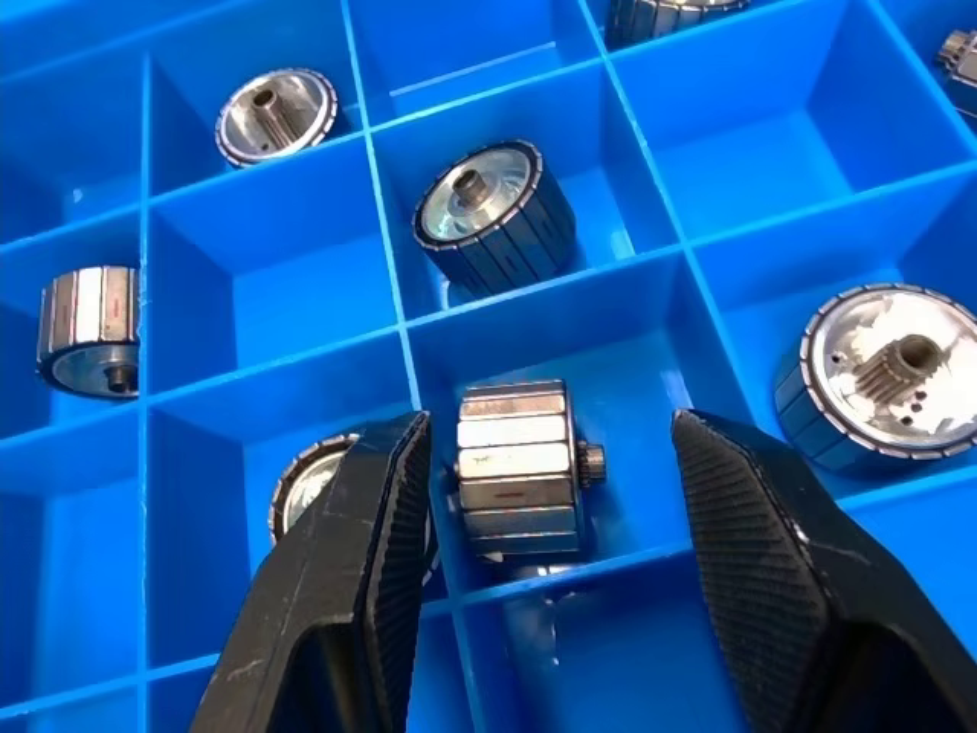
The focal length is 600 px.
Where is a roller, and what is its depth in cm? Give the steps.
Position in the image: (518, 466)
Endpoints: (531, 382), (531, 561)
Span in pixels = 561 - 382 = 179 px
Actual span ~ 3.3 cm
Depth = focal length * actual span / span in pixels = 600 * 3.3 / 179 = 11.1 cm
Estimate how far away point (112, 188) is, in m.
0.189
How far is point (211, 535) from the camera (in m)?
0.127
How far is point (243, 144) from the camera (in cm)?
15.6
